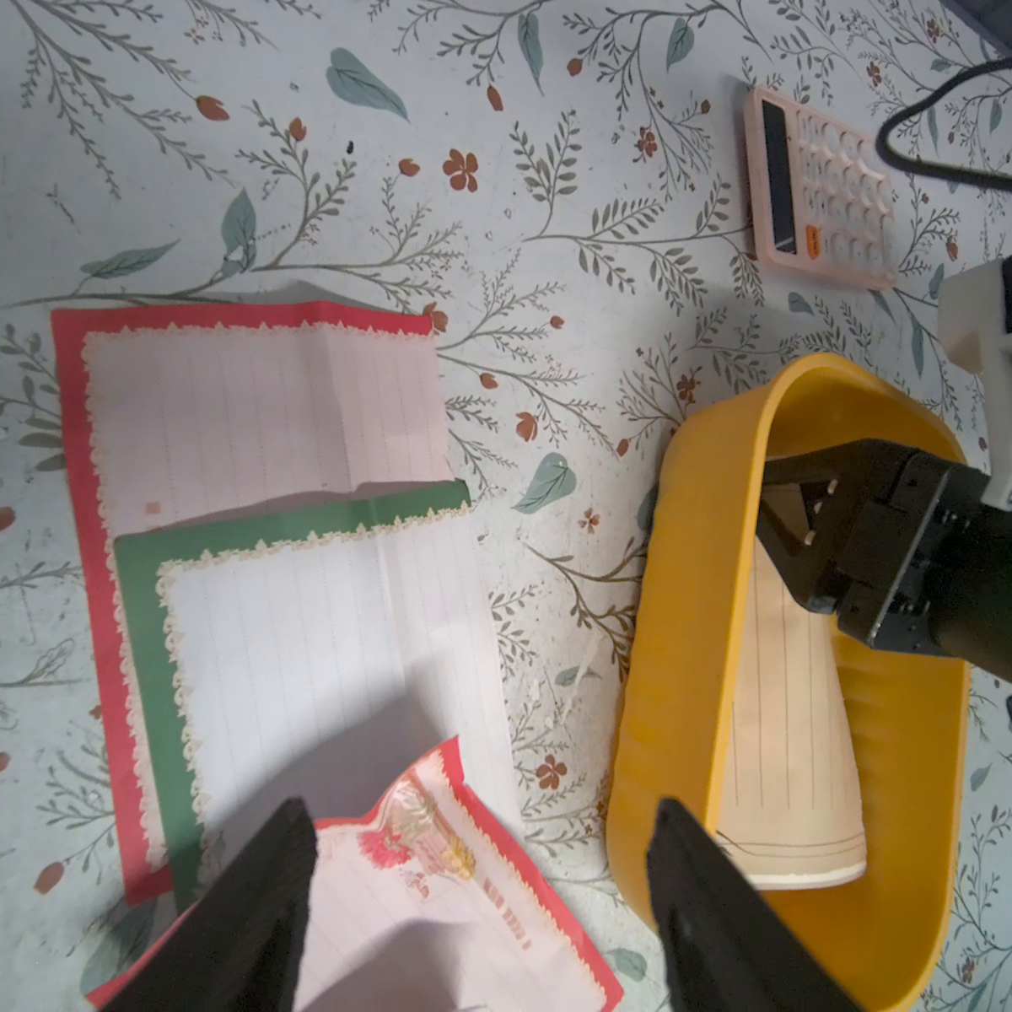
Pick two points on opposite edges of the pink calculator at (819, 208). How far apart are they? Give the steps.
Physical size ~ 8.8 cm
Edges: (819, 112), (819, 278)
Size in pixels = 278 - 112 = 166 px
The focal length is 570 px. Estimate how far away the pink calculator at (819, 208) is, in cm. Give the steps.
Depth = focal length * physical size / size in pixels = 570 * 8.8 / 166 = 30.2 cm
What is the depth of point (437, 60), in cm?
22.5
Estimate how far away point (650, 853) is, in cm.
9.5
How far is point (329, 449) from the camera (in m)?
0.195
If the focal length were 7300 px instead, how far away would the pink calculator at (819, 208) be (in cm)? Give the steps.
Depth = focal length * physical size / size in pixels = 7300 * 8.8 / 166 = 387.0 cm
